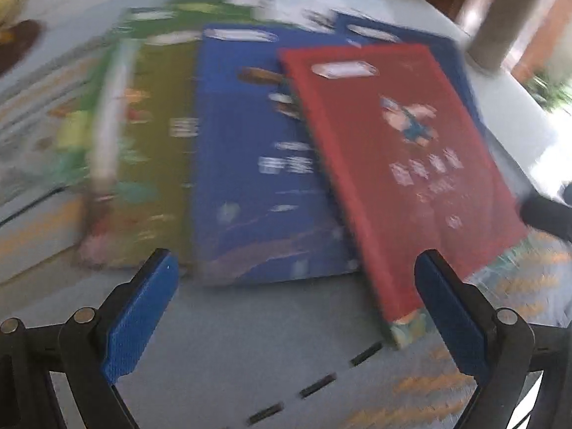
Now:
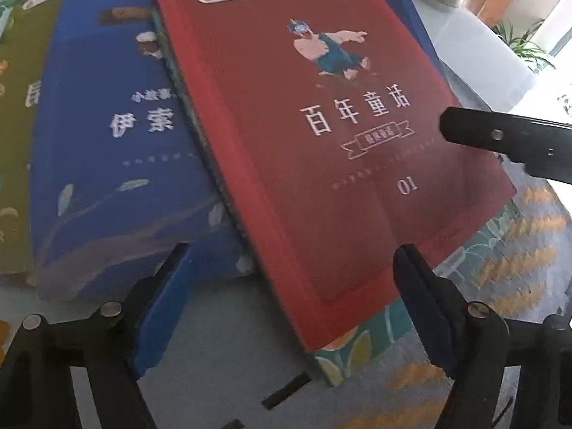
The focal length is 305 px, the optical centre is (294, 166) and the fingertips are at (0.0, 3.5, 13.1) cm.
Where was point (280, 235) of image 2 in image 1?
[376, 248]
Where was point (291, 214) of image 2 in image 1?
[383, 236]
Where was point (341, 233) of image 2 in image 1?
[411, 250]
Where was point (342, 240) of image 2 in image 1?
[412, 254]
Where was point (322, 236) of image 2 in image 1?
[400, 251]
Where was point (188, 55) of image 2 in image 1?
[320, 121]
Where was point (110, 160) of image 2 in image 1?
[260, 189]
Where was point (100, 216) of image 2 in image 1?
[256, 227]
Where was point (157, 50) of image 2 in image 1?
[291, 111]
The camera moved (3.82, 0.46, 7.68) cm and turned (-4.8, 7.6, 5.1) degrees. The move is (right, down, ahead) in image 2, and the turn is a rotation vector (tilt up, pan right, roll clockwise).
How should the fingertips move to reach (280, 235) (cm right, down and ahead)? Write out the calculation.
Same point in image 1: (376, 248)
Lens distortion: too large to triangulate
Depth ~ 12.4 cm
Right of the camera = (x - centre x) * depth / focal length = (280 - 294) * 12.4 / 305 = -0.6 cm
Down from the camera = (y - centre y) * depth / focal length = (235 - 166) * 12.4 / 305 = 2.8 cm
From the fingertips = (right, down, depth) - fingertips = (-0.6, 2.8, 12.4) - (0.0, 3.5, 13.1) = (-0.6, -0.7, -0.7) cm
If I closed now, would that point be between the fingertips? yes
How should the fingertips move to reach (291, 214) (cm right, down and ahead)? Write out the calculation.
Same point in image 1: (383, 236)
Lens distortion: too large to triangulate
Depth ~ 12.8 cm
Right of the camera = (x - centre x) * depth / focal length = (291 - 294) * 12.8 / 305 = -0.1 cm
Down from the camera = (y - centre y) * depth / focal length = (214 - 166) * 12.8 / 305 = 2.0 cm
From the fingertips = (right, down, depth) - fingertips = (-0.1, 2.0, 12.8) - (0.0, 3.5, 13.1) = (-0.1, -1.5, -0.3) cm
If I closed now, would that point be between the fingertips? maybe
